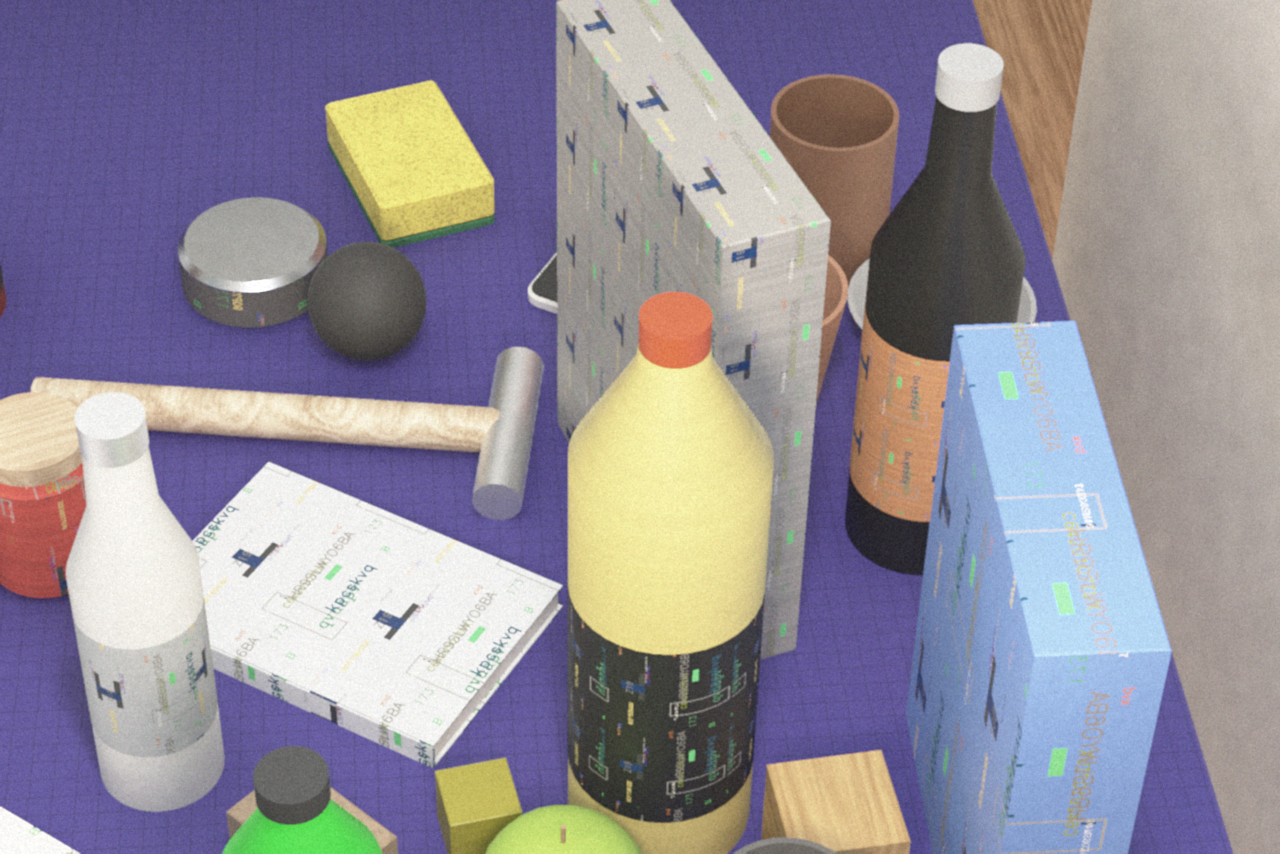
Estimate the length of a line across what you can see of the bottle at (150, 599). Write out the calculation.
Real size ≈ 5.9 cm
Endpoints: (72, 610), (203, 592)
Apparent size = √((203 - 72)² + (610 - 592)²) = 132 px
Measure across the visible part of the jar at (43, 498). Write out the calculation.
Real size ≈ 10.6 cm
Endpoints: (43, 393), (43, 597)
Apparent size = 597 - 393 = 204 px
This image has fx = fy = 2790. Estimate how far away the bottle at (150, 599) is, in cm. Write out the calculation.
Depth = focal length × real size / apparent size = 2790 × 5.9 / 132 = 124.7 cm
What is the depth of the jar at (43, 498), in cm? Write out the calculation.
Depth = focal length × real size / apparent size = 2790 × 10.6 / 204 = 145.0 cm
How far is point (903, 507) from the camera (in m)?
1.434
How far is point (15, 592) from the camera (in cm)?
143.6
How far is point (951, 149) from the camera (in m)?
1.305
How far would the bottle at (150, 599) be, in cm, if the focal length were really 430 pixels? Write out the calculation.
Depth = focal length × real size / apparent size = 430 × 5.9 / 132 = 19.2 cm
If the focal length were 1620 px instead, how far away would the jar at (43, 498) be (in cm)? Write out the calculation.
Depth = focal length × real size / apparent size = 1620 × 10.6 / 204 = 84.2 cm
